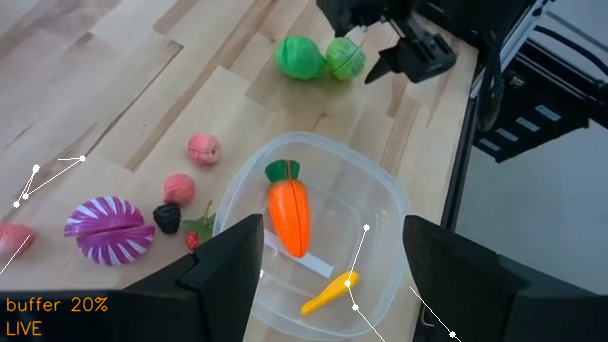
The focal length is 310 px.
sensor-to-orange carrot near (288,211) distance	27.8 cm
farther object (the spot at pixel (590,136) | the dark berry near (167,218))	The spot at pixel (590,136)
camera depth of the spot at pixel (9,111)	27.8 cm
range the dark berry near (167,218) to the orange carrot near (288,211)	10.5 cm
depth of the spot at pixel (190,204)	29.4 cm
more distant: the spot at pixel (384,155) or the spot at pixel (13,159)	The spot at pixel (384,155)
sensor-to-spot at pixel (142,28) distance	34.6 cm
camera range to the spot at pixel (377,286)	31.6 cm
